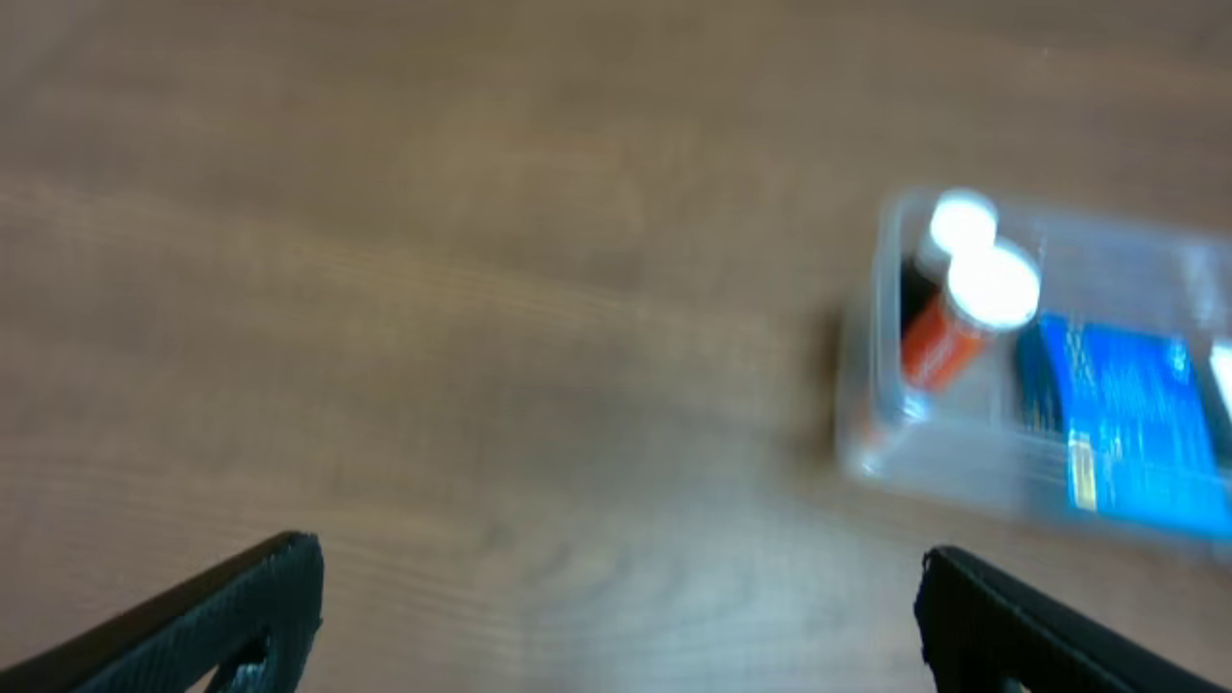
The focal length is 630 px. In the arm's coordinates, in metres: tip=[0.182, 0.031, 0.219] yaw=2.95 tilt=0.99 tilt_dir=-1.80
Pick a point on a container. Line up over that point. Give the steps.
Container: pixel (1136, 276)
Going straight down, the gripper lands at: (590, 669)
Offset right in the picture ≈ 0.282 m
Offset up in the picture ≈ 0.182 m
Picture right, in the arm's axes = (cos(yaw), sin(yaw)) = (cos(2.95), sin(2.95)) = (-0.982, 0.190)
Picture up, in the arm's axes = (-sin(yaw), cos(yaw)) = (-0.190, -0.982)
Move = offset right * picture right + offset up * picture up = 0.282 * (-0.982, 0.190) + 0.182 * (-0.190, -0.982) = (-0.312, -0.125) m
Goal = tip + move = (0.182, 0.031) + (-0.312, -0.125) = (-0.130, -0.094) m
Length of the move = sqrt((-0.312)^2 + (-0.125)^2) = 0.336 m
Lined up before the move (within 0.02 m)? 0.336 >= 0.02, so no
